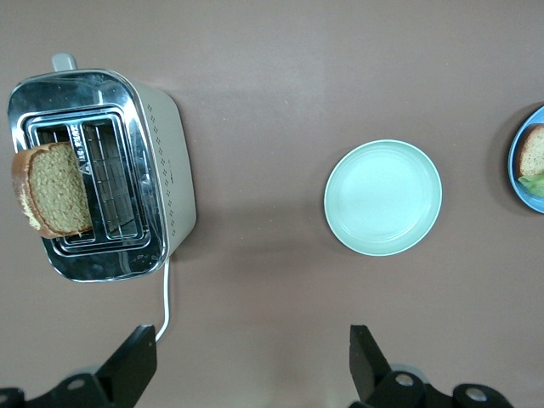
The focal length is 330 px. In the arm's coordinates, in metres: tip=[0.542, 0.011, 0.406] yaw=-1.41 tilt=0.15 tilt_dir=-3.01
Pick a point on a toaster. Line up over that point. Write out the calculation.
Toaster: at (121, 127)
Spot straight below the gripper: (269, 186)
Offset right in the image ≈ -0.159 m
Offset up in the image ≈ 0.103 m
Image right, in the arm's axes = (cos(yaw), sin(yaw)) = (cos(-1.41), sin(-1.41)) = (0.160, -0.987)
Image up, in the arm's axes = (-sin(yaw), cos(yaw)) = (0.987, 0.160)
Move = offset right * image right + offset up * image up = -0.159 * (0.160, -0.987) + 0.103 * (0.987, 0.160) = (0.076, 0.173) m
New position = tip + move = (0.542, 0.011) + (0.076, 0.173) = (0.618, 0.184) m
Distance to move = sqrt(0.076^2 + 0.173^2) = 0.189 m
Already lined up (within 0.02 m)? 0.189 >= 0.02, so no
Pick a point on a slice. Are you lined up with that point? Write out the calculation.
Slice: at (46, 176)
Spot straight below the gripper: (269, 186)
Offset right in the image ≈ -0.236 m
Offset up in the image ≈ 0.052 m
Image right, in the arm's axes = (cos(yaw), sin(yaw)) = (cos(-1.41), sin(-1.41)) = (0.160, -0.987)
Image up, in the arm's axes = (-sin(yaw), cos(yaw)) = (0.987, 0.160)
Move = offset right * image right + offset up * image up = -0.236 * (0.160, -0.987) + 0.052 * (0.987, 0.160) = (0.014, 0.241) m
New position = tip + move = (0.542, 0.011) + (0.014, 0.241) = (0.556, 0.252) m
Distance to move = sqrt(0.014^2 + 0.241^2) = 0.241 m
Lined up (within 0.02 m)? 0.241 >= 0.02, so no
